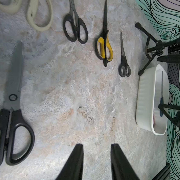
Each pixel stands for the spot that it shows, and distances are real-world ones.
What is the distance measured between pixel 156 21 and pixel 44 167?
0.720 metres

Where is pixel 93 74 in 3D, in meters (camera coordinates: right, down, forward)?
(0.008, -0.035, 0.255)

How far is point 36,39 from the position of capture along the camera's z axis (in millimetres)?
183

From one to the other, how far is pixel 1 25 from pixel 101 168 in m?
0.335

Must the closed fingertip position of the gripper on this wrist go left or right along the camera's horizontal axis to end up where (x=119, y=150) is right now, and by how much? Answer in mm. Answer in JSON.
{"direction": "right", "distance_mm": 18}

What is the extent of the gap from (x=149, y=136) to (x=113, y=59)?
37.0 cm

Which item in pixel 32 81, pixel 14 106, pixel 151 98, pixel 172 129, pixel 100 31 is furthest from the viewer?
pixel 172 129

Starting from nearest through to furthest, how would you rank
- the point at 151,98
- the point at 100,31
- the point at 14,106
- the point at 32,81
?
the point at 14,106, the point at 32,81, the point at 100,31, the point at 151,98

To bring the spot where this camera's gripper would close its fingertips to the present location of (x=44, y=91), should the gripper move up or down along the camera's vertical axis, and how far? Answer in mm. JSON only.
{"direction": "up", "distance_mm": 50}

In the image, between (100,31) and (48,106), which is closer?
(48,106)

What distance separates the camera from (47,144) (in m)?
0.186

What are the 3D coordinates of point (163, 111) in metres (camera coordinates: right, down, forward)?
(0.278, 0.076, 0.364)

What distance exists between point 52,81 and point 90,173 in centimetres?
21.8

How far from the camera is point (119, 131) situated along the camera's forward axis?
12.27 inches

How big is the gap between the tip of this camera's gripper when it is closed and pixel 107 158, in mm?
223

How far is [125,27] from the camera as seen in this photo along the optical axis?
354 millimetres

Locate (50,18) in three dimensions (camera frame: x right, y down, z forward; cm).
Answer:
(-7.1, -12.1, 19.0)

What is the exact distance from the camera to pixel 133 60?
1.235ft

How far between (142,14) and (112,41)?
0.904ft

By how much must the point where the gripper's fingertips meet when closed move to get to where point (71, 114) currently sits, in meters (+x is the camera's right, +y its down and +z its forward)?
(-0.045, -0.003, 0.121)

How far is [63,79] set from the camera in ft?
0.684

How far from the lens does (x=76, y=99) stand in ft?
0.734

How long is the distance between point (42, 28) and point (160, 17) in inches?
23.40

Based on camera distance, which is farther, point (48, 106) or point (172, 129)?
point (172, 129)

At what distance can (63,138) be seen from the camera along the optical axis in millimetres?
203

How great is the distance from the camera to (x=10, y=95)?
154mm

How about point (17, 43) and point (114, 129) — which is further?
point (114, 129)
